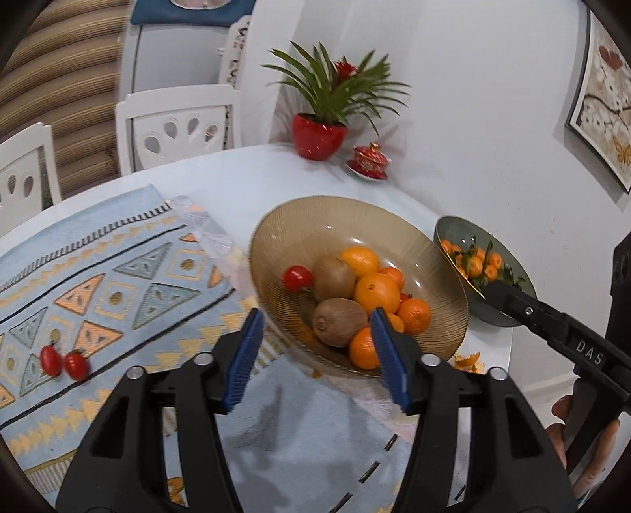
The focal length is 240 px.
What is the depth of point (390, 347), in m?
0.087
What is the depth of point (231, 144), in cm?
64.6
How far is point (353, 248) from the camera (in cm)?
31.9
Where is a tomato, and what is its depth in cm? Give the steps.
Location: (296, 278)
Endpoints: (284, 285), (309, 271)
Apparent size = √((309 - 284)² + (285 - 271)²) = 29 px
True size ≈ 3.3 cm
Depth = focal length · true size / apparent size = 240 · 3.3 / 29 = 27.3 cm
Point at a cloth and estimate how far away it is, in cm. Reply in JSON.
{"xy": [132, 293], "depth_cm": 21.0}
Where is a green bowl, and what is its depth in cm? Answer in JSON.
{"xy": [458, 230], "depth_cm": 44.7}
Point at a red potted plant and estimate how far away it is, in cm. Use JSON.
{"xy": [340, 89], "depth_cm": 48.7}
